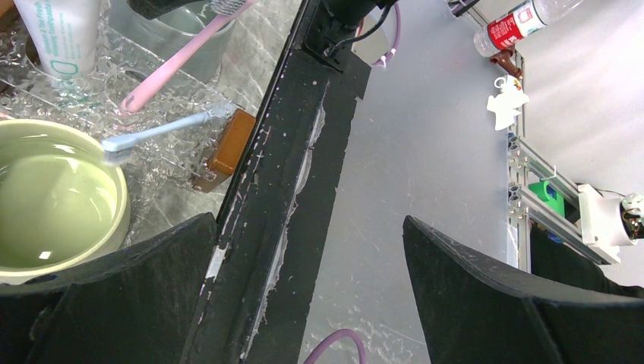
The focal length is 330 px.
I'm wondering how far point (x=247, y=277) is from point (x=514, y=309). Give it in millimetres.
Around 295 millimetres, point to point.
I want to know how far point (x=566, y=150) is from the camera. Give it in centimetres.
Depth: 151.2 centimetres.
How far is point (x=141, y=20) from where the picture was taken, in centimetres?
Its depth is about 25.2 centimetres.
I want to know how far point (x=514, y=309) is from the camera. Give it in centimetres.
I'd say 6.4 centimetres.
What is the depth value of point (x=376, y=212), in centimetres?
The camera is 43.9 centimetres from point (x=376, y=212).
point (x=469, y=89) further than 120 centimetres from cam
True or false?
false
